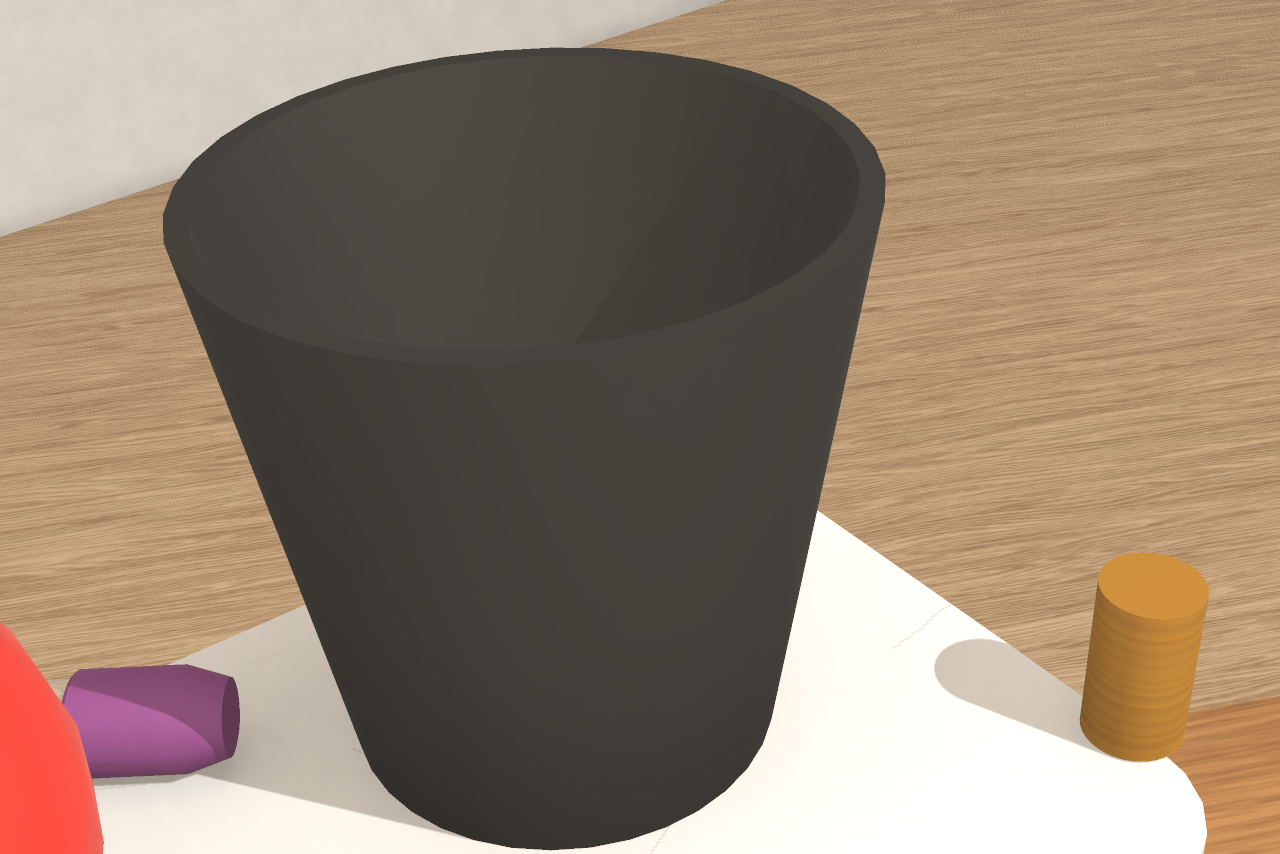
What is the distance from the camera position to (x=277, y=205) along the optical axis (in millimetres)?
237

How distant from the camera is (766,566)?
0.716ft

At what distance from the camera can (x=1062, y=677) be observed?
6.779 ft

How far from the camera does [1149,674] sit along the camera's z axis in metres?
0.237

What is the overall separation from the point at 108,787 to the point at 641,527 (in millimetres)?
97

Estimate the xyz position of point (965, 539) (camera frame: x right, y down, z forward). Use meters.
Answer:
(0.415, 0.143, 2.292)

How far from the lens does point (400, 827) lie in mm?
241

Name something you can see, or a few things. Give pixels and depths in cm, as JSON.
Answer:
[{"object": "cup", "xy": [546, 496], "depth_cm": 19.3}, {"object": "plug", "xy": [152, 718], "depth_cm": 24.2}]

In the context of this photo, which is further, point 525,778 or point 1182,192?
point 1182,192

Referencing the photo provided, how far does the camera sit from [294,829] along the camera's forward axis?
24.1 centimetres

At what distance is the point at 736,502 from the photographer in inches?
8.06

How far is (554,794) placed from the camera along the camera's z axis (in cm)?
22.8

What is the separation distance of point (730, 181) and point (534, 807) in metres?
0.088

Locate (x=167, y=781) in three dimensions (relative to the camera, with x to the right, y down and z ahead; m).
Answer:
(-0.066, 0.049, 0.249)

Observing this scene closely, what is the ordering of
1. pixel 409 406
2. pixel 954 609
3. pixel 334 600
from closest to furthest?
pixel 409 406
pixel 334 600
pixel 954 609

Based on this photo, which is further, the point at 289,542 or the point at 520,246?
the point at 520,246

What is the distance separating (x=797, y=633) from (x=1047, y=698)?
0.038 m

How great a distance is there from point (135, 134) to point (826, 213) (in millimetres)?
3147
